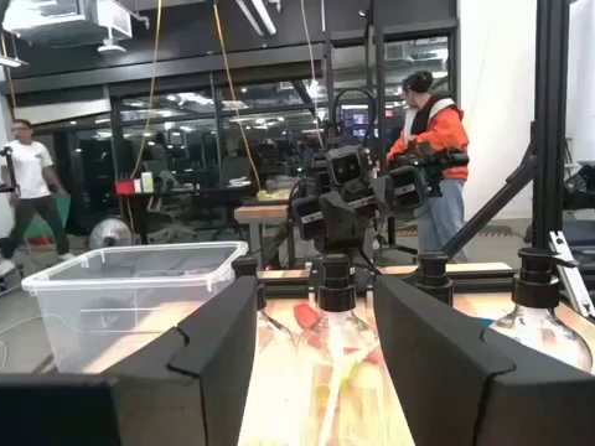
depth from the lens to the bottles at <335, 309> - 0.3 m
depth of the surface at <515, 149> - 4.0 m
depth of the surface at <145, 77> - 4.5 m
